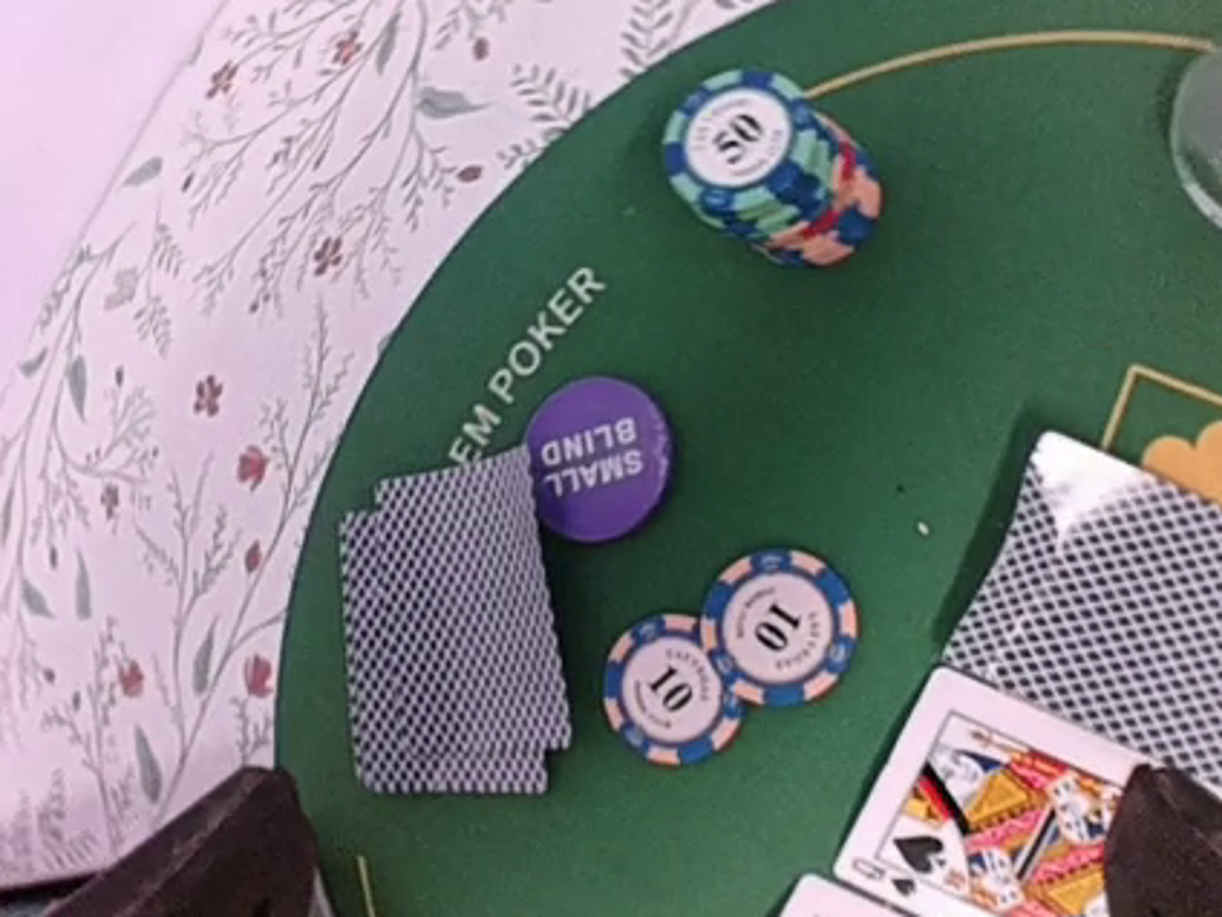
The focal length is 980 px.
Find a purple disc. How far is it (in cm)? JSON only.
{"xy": [600, 436], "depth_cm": 27.3}
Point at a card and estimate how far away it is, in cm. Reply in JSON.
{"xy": [978, 837], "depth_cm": 21.2}
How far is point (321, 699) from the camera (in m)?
0.287
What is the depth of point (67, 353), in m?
0.383
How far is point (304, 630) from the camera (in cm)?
29.6
